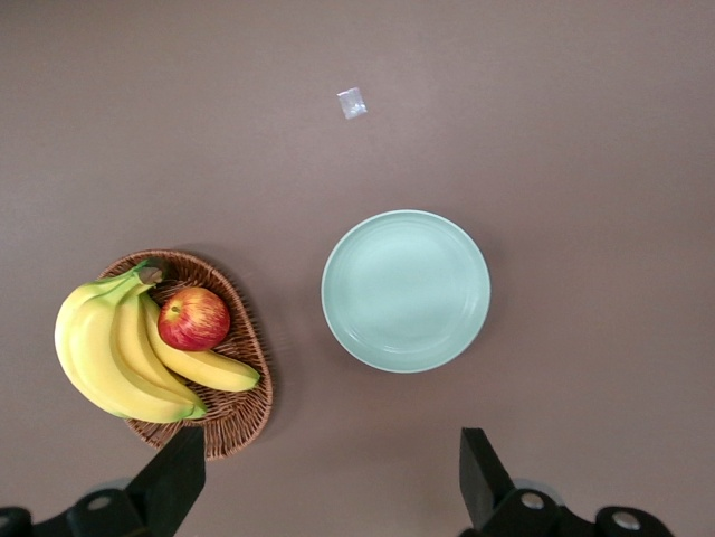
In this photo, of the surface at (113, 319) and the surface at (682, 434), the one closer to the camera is the surface at (113, 319).
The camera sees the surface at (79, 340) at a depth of 440 millimeters.
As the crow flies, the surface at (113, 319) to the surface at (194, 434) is 375 millimeters.
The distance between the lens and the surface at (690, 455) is 566 millimeters.
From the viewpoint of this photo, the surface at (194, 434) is 142 millimeters away.
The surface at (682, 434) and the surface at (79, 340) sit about 731 millimeters from each other.
